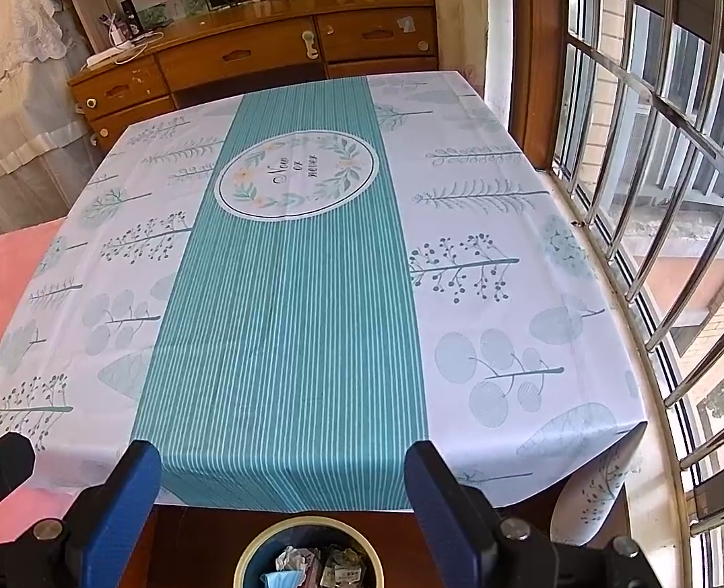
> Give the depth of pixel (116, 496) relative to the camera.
0.077 metres
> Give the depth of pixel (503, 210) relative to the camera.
0.420 metres
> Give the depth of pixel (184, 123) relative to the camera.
0.651 metres
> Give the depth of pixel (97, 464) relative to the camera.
0.275 metres
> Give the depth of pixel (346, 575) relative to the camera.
0.635 metres
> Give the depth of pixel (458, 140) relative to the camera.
0.518 metres
